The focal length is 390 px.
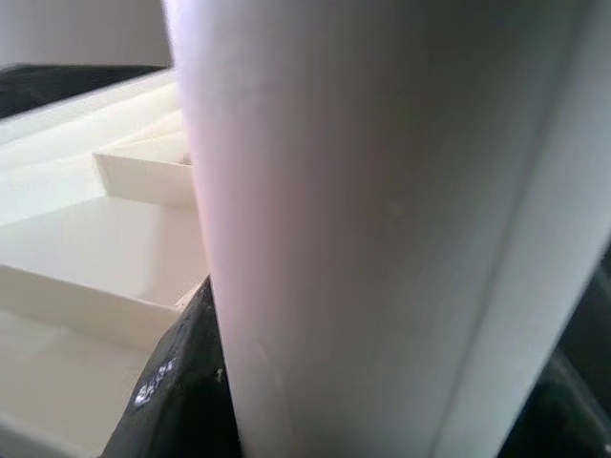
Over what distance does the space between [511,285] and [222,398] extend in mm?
47

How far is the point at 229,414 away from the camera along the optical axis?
2.51 inches

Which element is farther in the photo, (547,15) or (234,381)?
(234,381)

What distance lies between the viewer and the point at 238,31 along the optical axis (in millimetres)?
49

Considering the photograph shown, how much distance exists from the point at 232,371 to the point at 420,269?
1.35 inches

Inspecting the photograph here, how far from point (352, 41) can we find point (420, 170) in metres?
0.016

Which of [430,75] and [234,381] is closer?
[430,75]

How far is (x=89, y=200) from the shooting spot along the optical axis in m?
0.300

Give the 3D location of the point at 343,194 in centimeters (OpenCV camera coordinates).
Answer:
(0.5, -0.4, 4.9)

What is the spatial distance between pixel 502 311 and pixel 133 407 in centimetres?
5.6

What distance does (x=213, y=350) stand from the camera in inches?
2.46

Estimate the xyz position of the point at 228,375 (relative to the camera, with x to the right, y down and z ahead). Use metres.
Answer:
(-0.013, 0.025, 0.063)

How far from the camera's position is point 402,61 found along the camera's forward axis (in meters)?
0.042

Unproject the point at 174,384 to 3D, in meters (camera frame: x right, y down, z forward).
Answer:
(-0.020, 0.024, 0.058)

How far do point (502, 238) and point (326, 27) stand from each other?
1.31 inches

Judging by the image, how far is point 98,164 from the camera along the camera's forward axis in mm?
334

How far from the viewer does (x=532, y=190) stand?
1.87 inches

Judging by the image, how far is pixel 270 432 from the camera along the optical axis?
0.061m

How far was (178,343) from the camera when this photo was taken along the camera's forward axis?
6.3 centimetres

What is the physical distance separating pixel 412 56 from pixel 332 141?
0.013 meters
